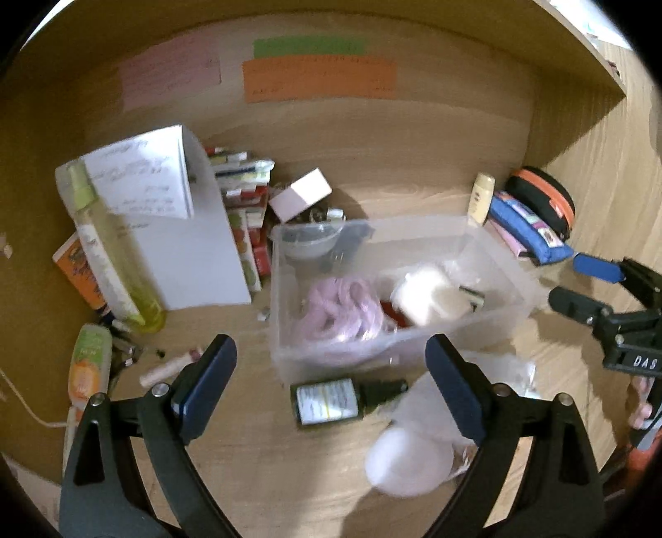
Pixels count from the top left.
From where this photo was taken, how far away is the surface at (383, 373)? Tell me briefly.
The surface at (383, 373) sits about 21.6 cm away.
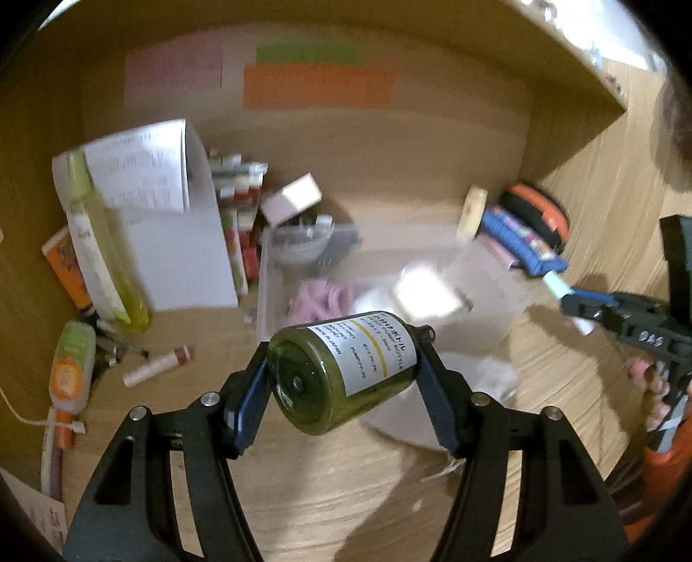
From where this photo was taken, how far away is the surface at (293, 387)? Tell me briefly.
The surface at (293, 387) sits about 9.1 cm away.
